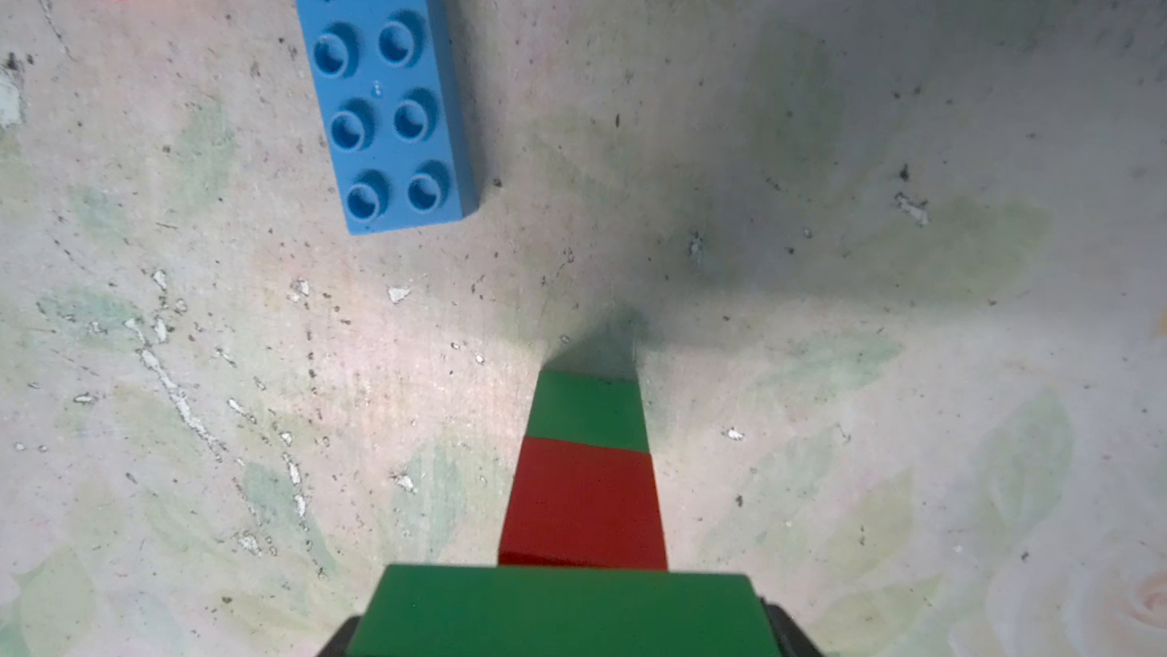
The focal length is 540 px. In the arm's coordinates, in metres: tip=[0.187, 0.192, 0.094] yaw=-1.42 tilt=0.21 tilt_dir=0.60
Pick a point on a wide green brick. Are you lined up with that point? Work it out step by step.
Wide green brick: pixel (565, 624)
Spot straight below the gripper: (553, 630)
Gap right in the picture ≈ 0.003 m
Gap up in the picture ≈ 0.015 m
Picture right, in the arm's axes = (cos(yaw), sin(yaw)) = (cos(-1.42), sin(-1.42)) = (0.150, -0.989)
Picture up, in the arm's axes = (-sin(yaw), cos(yaw)) = (0.989, 0.150)
Move = gap right × picture right + gap up × picture up = 0.003 × (0.150, -0.989) + 0.015 × (0.989, 0.150) = (0.015, -0.001) m
Goal = tip + move = (0.187, 0.192) + (0.015, -0.001) = (0.202, 0.191) m
Length of the move = √(0.015² + (-0.001)²) = 0.015 m
Lined up (within 0.02 m)? 0.015 < 0.02, so yes
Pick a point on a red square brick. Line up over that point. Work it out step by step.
Red square brick: pixel (582, 505)
Spot straight below the gripper: (553, 630)
Gap right in the picture ≈ 0.004 m
Gap up in the picture ≈ 0.007 m
Picture right, in the arm's axes = (cos(yaw), sin(yaw)) = (cos(-1.42), sin(-1.42)) = (0.150, -0.989)
Picture up, in the arm's axes = (-sin(yaw), cos(yaw)) = (0.989, 0.150)
Move = gap right × picture right + gap up × picture up = 0.004 × (0.150, -0.989) + 0.007 × (0.989, 0.150) = (0.008, -0.003) m
Goal = tip + move = (0.187, 0.192) + (0.008, -0.003) = (0.195, 0.189) m
Length of the move = √(0.008² + (-0.003)²) = 0.009 m
Lined up already (within 0.02 m)? 0.009 < 0.02, so yes
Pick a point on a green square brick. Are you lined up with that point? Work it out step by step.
Green square brick: pixel (589, 407)
Spot straight below the gripper: (553, 630)
Gap right in the picture ≈ 0.005 m
Gap up in the picture ≈ 0.011 m
Picture right, in the arm's axes = (cos(yaw), sin(yaw)) = (cos(-1.42), sin(-1.42)) = (0.150, -0.989)
Picture up, in the arm's axes = (-sin(yaw), cos(yaw)) = (0.989, 0.150)
Move = gap right × picture right + gap up × picture up = 0.005 × (0.150, -0.989) + 0.011 × (0.989, 0.150) = (0.012, -0.003) m
Goal = tip + move = (0.187, 0.192) + (0.012, -0.003) = (0.199, 0.189) m
Length of the move = √(0.012² + (-0.003)²) = 0.012 m
Lined up (within 0.02 m)? 0.012 < 0.02, so yes
